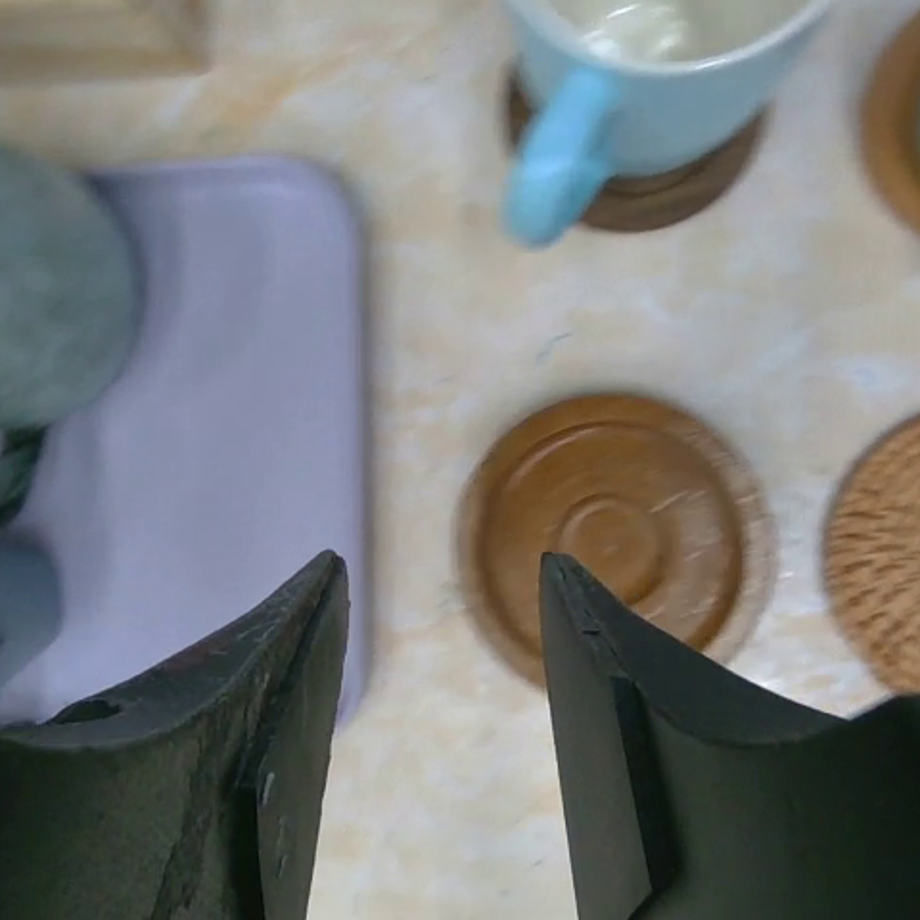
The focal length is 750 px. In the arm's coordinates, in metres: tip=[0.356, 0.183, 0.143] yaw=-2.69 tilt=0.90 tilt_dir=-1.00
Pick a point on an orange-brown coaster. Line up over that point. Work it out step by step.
Orange-brown coaster: pixel (621, 483)
Going straight down, the gripper lands at: (502, 530)
Offset right in the image ≈ 0.041 m
Offset up in the image ≈ 0.017 m
Image right, in the arm's axes = (cos(yaw), sin(yaw)) = (cos(-2.69), sin(-2.69)) = (-0.900, -0.436)
Image up, in the arm's axes = (-sin(yaw), cos(yaw)) = (0.436, -0.900)
Move = offset right × image right + offset up × image up = 0.041 × (-0.900, -0.436) + 0.017 × (0.436, -0.900) = (-0.029, -0.033) m
Goal = tip + move = (0.356, 0.183) + (-0.029, -0.033) = (0.327, 0.150) m
Length of the move = √((-0.029)² + (-0.033)²) = 0.044 m
Lined up to begin with (within 0.02 m)? 0.044 ≥ 0.02, so no
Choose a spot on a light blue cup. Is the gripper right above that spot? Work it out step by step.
Light blue cup: pixel (639, 87)
Going straight down, the gripper lands at: (502, 530)
Offset right in the image ≈ 0.039 m
Offset up in the image ≈ 0.104 m
Image right, in the arm's axes = (cos(yaw), sin(yaw)) = (cos(-2.69), sin(-2.69)) = (-0.900, -0.436)
Image up, in the arm's axes = (-sin(yaw), cos(yaw)) = (0.436, -0.900)
Move = offset right × image right + offset up × image up = 0.039 × (-0.900, -0.436) + 0.104 × (0.436, -0.900) = (0.010, -0.111) m
Goal = tip + move = (0.356, 0.183) + (0.010, -0.111) = (0.366, 0.072) m
Length of the move = √(0.010² + (-0.111)²) = 0.111 m
Lined up (within 0.02 m)? 0.111 ≥ 0.02, so no
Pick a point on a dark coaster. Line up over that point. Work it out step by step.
Dark coaster: pixel (633, 202)
Going straight down, the gripper lands at: (502, 530)
Offset right in the image ≈ 0.045 m
Offset up in the image ≈ 0.113 m
Image right, in the arm's axes = (cos(yaw), sin(yaw)) = (cos(-2.69), sin(-2.69)) = (-0.900, -0.436)
Image up, in the arm's axes = (-sin(yaw), cos(yaw)) = (0.436, -0.900)
Move = offset right × image right + offset up × image up = 0.045 × (-0.900, -0.436) + 0.113 × (0.436, -0.900) = (0.009, -0.121) m
Goal = tip + move = (0.356, 0.183) + (0.009, -0.121) = (0.365, 0.062) m
Length of the move = √(0.009² + (-0.121)²) = 0.121 m
Lined up to begin with (within 0.02 m)? 0.121 ≥ 0.02, so no
